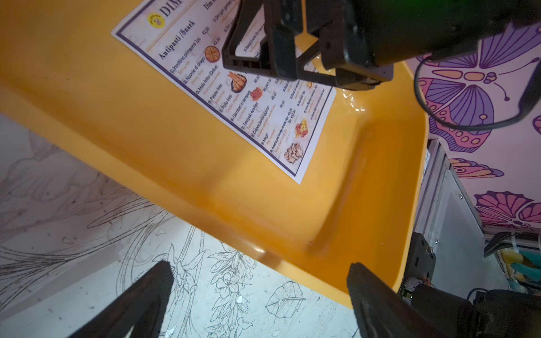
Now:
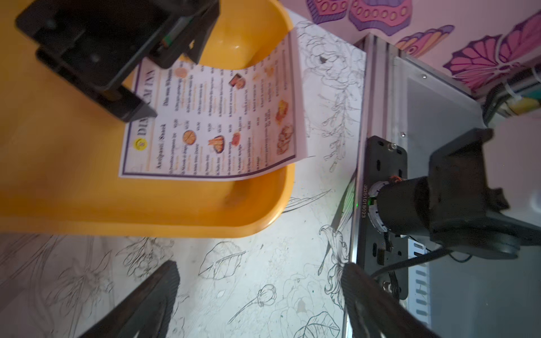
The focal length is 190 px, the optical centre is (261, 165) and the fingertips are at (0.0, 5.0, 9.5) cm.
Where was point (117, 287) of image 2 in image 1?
[198, 291]
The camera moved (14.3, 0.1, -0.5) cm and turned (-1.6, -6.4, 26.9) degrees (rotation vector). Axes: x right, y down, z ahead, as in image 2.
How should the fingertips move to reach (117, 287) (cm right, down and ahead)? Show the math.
Same point in image 1: (198, 291)
Lens distortion: small
Without the rotation = (198, 291) rotated by (1.6, 6.4, -26.9) degrees = (281, 292)
Shift in x = 281 - 117 = 164 px
Pixels from centre = 281 - 261 = 20 px
Depth = (focal length × move right - pixels from centre × move ahead) / shift = (190 × 14.3 - 20 × (-0.5)) / 164 = (2717 - (-10)) / 164 = 2727 / 164 = 16.6 cm
Right of the camera ≈ -12.6 cm
Down from the camera ≈ 10.0 cm
Offset = (right, down, depth) - fingertips = (-12.6, 10.0, 16.6) - (0.0, 5.0, 9.5) = (-12.6, 5.0, 7.1) cm
Between the fingers? no
